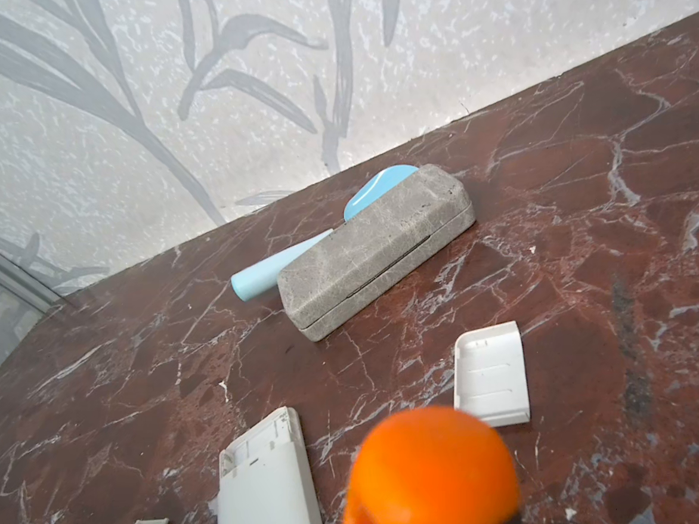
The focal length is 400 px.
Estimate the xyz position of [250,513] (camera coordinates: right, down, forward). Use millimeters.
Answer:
(-51, 127, 220)

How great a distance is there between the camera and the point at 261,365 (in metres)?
0.338

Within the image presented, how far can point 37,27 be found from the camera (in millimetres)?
547

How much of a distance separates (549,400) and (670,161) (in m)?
0.186

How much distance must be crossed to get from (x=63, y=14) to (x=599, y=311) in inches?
24.34

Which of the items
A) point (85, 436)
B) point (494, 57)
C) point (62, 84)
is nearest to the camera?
point (85, 436)

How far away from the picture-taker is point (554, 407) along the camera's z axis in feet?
0.593

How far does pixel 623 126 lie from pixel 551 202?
93mm

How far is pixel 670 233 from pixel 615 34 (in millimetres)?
315

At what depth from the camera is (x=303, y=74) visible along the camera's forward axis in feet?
1.687

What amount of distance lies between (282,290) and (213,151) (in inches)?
13.30

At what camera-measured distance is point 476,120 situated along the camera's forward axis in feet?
1.418

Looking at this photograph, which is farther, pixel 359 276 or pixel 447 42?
pixel 447 42

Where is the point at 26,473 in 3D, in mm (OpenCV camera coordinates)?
(-292, 185, 420)

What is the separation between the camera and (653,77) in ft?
1.044

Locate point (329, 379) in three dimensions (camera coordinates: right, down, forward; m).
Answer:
(-0.012, 0.077, 0.283)

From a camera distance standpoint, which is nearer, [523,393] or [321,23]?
[523,393]

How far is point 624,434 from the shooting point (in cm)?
15.5

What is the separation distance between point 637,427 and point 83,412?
487 millimetres

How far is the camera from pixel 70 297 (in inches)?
29.41

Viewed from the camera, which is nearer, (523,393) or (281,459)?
(523,393)

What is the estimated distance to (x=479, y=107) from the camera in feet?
1.595

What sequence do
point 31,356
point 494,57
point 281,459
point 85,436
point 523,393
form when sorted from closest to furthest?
point 523,393 → point 281,459 → point 85,436 → point 494,57 → point 31,356
